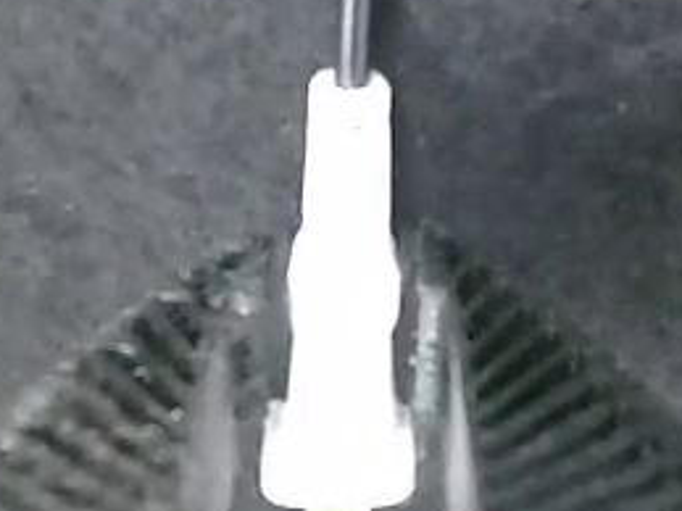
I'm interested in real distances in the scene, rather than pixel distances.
What distance is there between point (61, 130) and point (82, 464)?
3.7 cm
What distance separates point (82, 464) from the camera?
9.8 cm
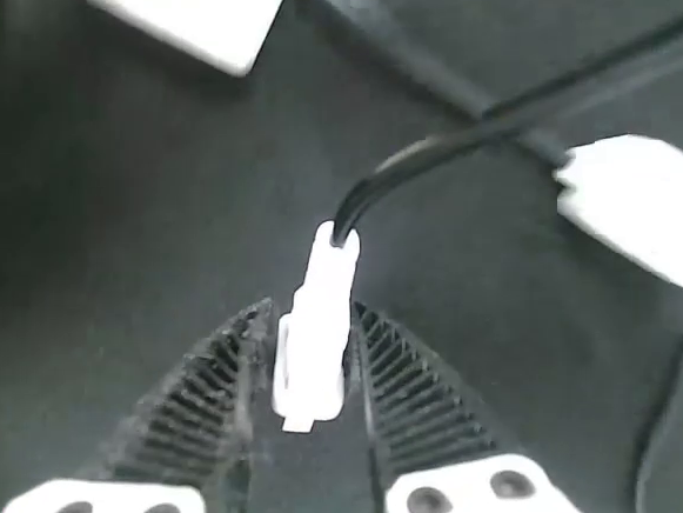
What distance is there between point (540, 54) and point (594, 453)?
14.2 cm
What distance separates point (540, 54) from the camera?
15.8 cm
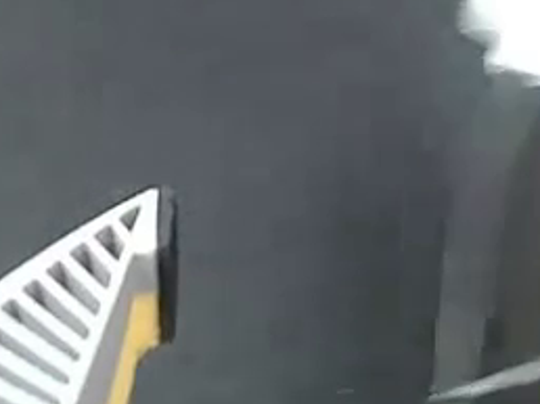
What distance is there between point (151, 34) and point (61, 210)?
4.2 cm
What distance separates point (394, 162) from the camera?
19.0 cm
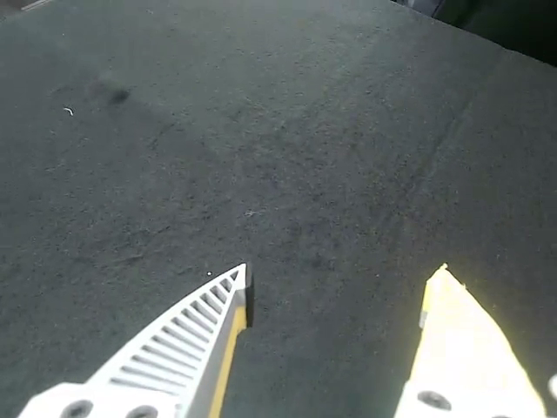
What distance is there between point (298, 228) and point (242, 235)?
3.8 cm
What distance separates point (242, 235) from the camera?
26.2 cm
